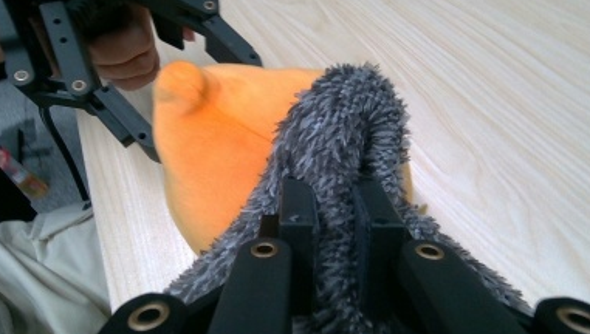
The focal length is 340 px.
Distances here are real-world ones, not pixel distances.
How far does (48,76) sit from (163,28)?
72mm

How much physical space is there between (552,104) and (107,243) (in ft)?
1.091

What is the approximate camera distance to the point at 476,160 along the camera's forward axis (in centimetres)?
23.0

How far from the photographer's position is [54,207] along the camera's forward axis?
105.6 centimetres

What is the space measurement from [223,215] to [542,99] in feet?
0.841

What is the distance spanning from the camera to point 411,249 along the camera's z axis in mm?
70

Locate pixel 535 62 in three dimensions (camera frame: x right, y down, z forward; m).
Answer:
(0.197, -0.086, 0.275)

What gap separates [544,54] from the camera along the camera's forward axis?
0.279 m

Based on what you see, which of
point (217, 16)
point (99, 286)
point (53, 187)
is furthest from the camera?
point (53, 187)

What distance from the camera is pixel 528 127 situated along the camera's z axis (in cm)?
24.0

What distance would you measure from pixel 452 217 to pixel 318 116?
0.147 metres

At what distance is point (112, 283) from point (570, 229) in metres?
0.279

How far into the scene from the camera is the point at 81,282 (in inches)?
12.29

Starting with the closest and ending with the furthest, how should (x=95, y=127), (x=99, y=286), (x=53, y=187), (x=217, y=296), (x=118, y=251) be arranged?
(x=217, y=296) < (x=118, y=251) < (x=95, y=127) < (x=99, y=286) < (x=53, y=187)

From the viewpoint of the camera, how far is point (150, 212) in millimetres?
233

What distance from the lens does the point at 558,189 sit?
0.212 m

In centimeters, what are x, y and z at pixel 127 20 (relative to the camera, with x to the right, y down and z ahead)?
(-10.0, -8.7, 20.1)

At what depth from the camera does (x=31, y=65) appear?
0.139 metres

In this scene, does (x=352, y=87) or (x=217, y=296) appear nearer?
(x=217, y=296)

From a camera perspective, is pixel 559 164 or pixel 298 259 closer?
pixel 298 259

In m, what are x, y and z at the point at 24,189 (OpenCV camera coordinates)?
(-0.850, 0.070, 1.044)

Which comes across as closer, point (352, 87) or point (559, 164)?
point (352, 87)

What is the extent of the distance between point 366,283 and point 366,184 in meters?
0.027
